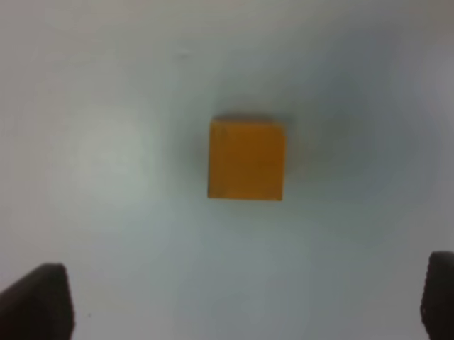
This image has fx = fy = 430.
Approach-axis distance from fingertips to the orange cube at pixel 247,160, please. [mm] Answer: Approx. 106 mm
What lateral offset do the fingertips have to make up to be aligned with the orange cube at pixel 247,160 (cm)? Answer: 1.0 cm right
